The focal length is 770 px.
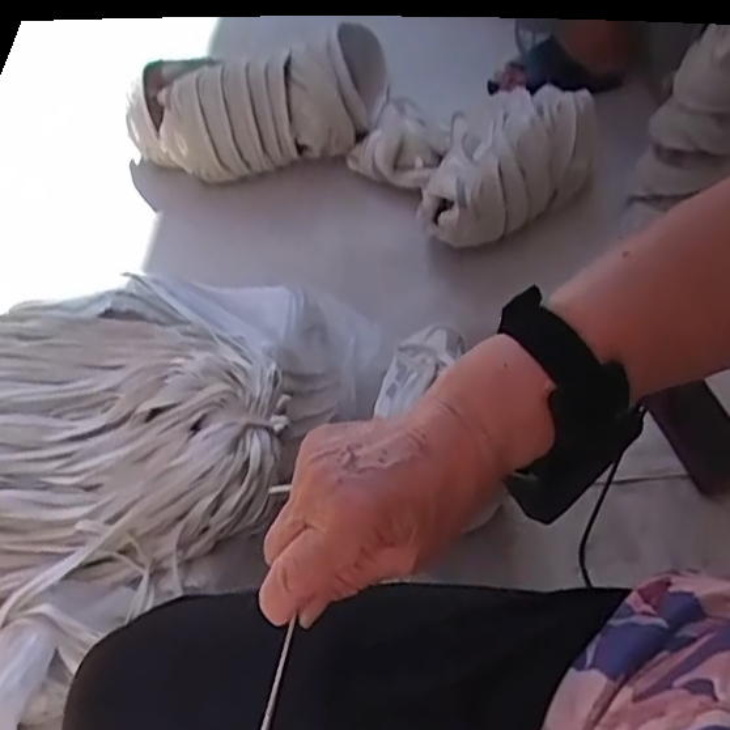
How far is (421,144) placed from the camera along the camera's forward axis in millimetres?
1230

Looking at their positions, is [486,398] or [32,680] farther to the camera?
[32,680]

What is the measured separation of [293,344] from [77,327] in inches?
8.26

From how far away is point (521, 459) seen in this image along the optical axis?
336 mm

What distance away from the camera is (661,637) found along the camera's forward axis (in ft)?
1.170

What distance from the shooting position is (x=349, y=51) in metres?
1.411

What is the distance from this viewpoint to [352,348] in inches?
36.65

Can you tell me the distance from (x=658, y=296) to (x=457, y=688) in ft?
0.666

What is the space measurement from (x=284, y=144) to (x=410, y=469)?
2.995 feet

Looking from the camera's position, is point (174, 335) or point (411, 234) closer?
point (174, 335)

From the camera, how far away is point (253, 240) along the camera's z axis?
1.158 m

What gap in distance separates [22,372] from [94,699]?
1.178 feet

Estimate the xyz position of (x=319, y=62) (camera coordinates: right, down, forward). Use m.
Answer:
(-0.065, -0.439, 1.120)

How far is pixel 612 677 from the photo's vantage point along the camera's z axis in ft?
1.130

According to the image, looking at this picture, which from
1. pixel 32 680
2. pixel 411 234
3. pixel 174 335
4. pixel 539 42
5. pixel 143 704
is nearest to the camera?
pixel 143 704

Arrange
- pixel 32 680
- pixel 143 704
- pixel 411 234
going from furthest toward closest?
pixel 411 234 > pixel 32 680 > pixel 143 704

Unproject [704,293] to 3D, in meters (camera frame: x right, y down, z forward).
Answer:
(0.150, -0.032, 0.341)

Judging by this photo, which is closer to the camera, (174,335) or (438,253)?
(174,335)

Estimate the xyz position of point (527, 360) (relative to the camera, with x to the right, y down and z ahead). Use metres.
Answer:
(0.069, -0.002, 0.328)

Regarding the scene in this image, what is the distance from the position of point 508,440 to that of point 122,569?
407mm

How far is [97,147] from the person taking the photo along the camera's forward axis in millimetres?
1221

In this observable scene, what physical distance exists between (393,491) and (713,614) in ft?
0.584

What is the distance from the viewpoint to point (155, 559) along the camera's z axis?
0.624 m
